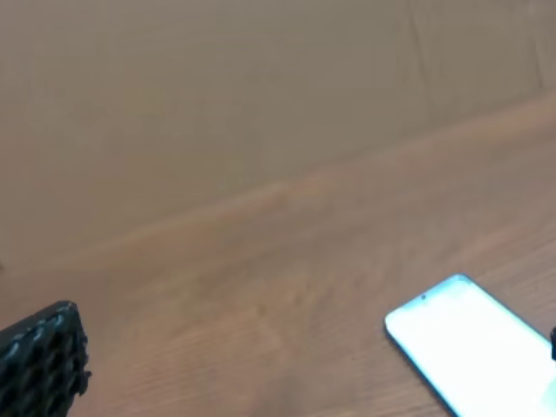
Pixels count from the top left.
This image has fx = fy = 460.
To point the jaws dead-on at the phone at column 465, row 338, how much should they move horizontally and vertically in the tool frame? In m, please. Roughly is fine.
0.11 m right; 0.17 m down
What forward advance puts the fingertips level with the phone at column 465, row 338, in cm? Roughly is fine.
15 cm
